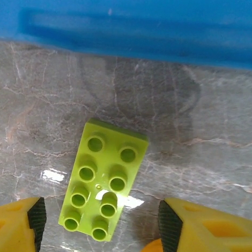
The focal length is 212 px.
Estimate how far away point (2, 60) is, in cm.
10.8
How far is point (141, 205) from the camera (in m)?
0.119
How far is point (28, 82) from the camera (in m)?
0.109
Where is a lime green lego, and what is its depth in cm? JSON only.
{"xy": [103, 179], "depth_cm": 10.7}
